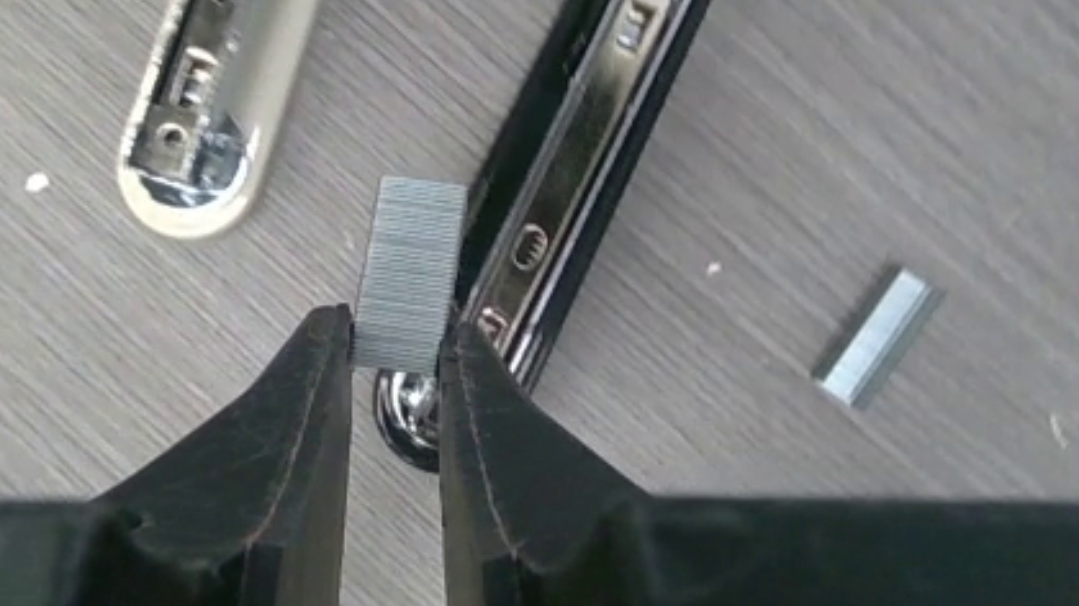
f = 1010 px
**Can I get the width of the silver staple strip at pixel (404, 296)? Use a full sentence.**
To fit around the silver staple strip at pixel (404, 296), the fingers should spread 0.012m.

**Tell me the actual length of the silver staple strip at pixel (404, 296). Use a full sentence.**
End to end, the silver staple strip at pixel (404, 296) spans about 0.027m.

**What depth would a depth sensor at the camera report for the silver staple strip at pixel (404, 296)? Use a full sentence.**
From the lens, the silver staple strip at pixel (404, 296) is about 0.138m away.

